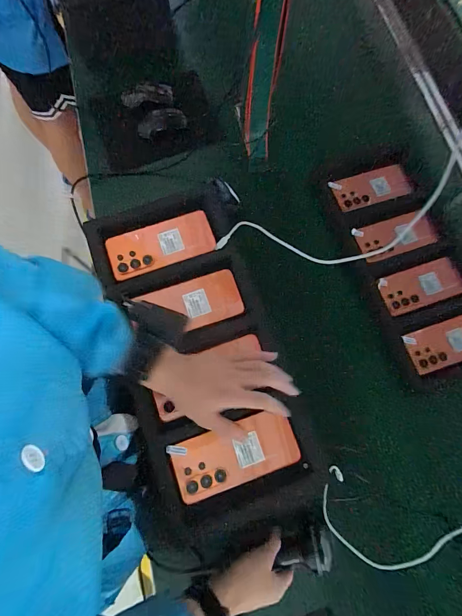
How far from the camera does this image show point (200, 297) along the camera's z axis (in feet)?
1.64

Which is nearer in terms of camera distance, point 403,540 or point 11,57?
point 403,540

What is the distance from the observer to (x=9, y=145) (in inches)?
69.33

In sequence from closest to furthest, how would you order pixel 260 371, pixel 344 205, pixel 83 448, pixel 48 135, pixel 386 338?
pixel 83 448
pixel 260 371
pixel 386 338
pixel 344 205
pixel 48 135

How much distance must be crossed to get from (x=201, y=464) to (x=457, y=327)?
20.56 inches

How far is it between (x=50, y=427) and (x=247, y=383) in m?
0.21

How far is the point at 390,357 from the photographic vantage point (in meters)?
0.59

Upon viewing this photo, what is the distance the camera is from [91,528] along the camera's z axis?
296 mm

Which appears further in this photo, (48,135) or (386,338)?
(48,135)

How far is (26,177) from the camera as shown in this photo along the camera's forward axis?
184.0 cm

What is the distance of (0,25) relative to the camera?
0.72 meters

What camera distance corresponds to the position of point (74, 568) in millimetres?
253

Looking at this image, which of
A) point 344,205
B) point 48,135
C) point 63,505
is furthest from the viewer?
point 48,135

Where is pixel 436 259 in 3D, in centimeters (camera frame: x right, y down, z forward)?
(40.8, -9.6, 64.7)

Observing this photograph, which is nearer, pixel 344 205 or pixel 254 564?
pixel 254 564

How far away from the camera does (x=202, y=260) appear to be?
515 millimetres

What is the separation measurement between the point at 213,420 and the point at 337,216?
0.49 m

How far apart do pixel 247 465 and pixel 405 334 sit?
1.231ft

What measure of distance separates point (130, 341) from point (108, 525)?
0.21 meters

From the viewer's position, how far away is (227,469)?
1.445ft

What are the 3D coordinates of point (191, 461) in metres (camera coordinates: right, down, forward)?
(-0.054, 0.209, 0.442)

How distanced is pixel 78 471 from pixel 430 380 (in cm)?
55.8

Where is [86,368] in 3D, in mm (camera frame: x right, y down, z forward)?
(-150, 63, 337)
